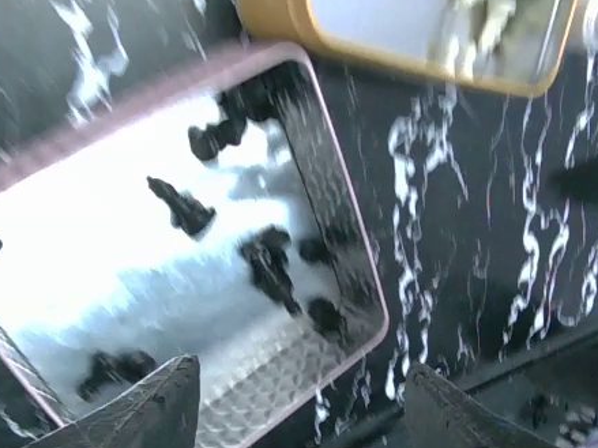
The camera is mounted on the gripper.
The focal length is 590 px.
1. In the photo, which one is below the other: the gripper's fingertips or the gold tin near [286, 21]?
the gripper's fingertips
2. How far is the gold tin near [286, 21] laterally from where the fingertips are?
left 0.007 m
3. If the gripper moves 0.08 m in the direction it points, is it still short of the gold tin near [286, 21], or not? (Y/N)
Y
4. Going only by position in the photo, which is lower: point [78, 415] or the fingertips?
point [78, 415]
